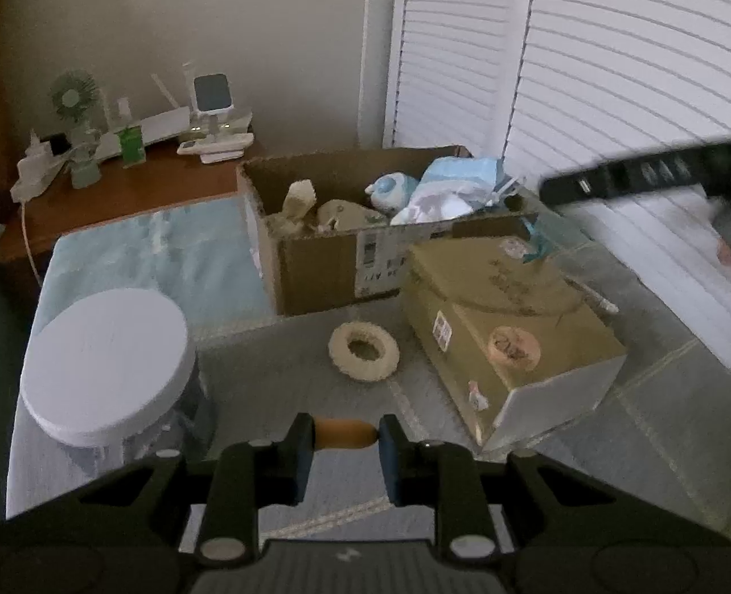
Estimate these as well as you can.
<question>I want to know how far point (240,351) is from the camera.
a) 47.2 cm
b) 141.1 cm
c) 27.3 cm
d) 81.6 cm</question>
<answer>c</answer>
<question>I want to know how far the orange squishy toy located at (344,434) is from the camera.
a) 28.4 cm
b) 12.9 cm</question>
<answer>b</answer>
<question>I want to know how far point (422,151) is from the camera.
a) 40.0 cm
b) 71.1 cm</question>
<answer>a</answer>
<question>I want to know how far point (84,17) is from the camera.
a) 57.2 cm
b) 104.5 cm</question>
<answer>a</answer>
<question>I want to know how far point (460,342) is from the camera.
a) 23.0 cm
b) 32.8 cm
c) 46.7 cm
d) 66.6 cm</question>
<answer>a</answer>
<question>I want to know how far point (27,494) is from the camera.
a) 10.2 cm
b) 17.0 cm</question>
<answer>b</answer>
